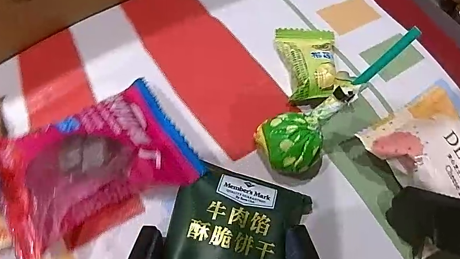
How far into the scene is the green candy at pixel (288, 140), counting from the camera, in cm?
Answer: 12.6
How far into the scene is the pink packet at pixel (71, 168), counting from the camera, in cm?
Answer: 11.1
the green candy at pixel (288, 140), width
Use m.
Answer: 0.021
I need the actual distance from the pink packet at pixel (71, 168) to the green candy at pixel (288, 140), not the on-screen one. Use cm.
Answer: 7.6
